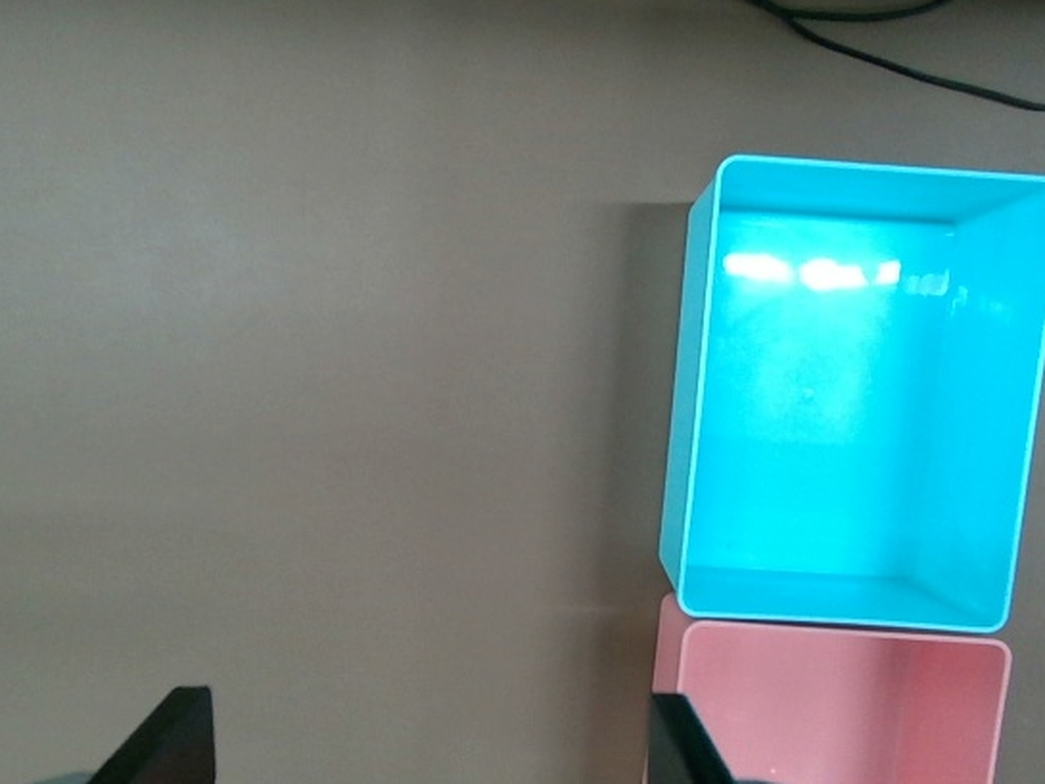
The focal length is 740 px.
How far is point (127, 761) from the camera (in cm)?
12.0
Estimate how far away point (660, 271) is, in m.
0.603
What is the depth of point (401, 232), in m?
0.599
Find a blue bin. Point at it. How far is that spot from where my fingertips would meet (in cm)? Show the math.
Where the fingertips would meet: pixel (437, 708), depth ≈ 16.4 cm
Blue bin: pixel (867, 305), depth ≈ 60.6 cm
Forward = object depth − fingertip depth = 60.6 − 16.4 = 44.2 cm
Right of the fingertips ≈ 32.4 cm
Down from the fingertips ≈ -16.9 cm
Straight-line distance = √(forward² + right² + down²) = √(44.2² + 32.4² + (-16.9)²) = 57.3 cm
